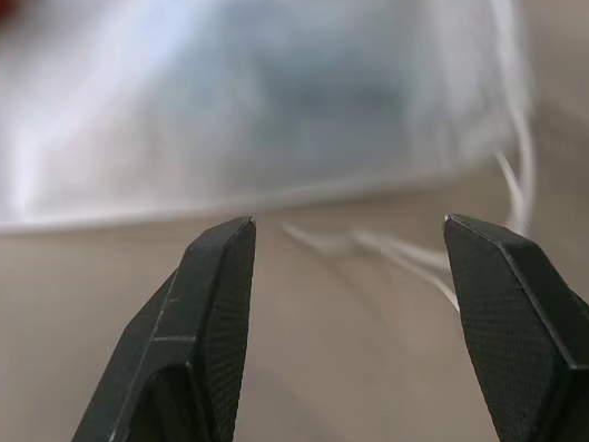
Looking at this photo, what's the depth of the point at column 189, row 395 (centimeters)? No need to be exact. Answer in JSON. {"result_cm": 6}
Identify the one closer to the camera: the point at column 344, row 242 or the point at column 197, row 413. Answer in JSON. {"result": "point at column 197, row 413"}
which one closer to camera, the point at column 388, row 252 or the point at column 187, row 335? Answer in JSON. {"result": "point at column 187, row 335"}
